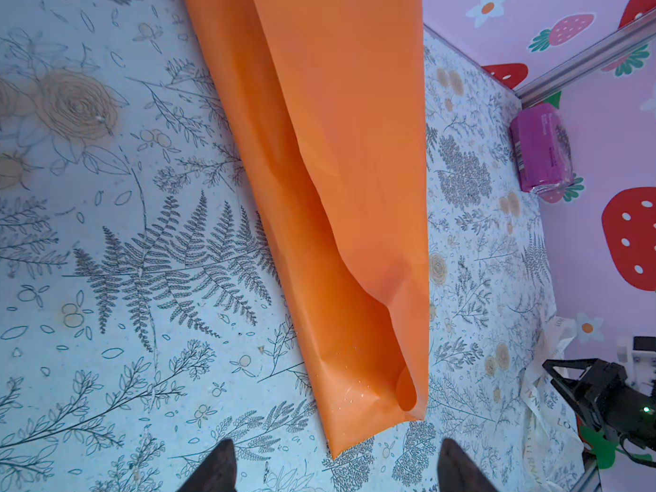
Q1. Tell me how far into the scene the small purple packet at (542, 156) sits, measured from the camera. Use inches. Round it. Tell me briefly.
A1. I'd estimate 22 inches.

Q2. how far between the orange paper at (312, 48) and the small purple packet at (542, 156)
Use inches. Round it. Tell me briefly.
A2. It comes to 19 inches.

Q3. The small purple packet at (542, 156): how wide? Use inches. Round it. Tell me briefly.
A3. Best guess: 4 inches.

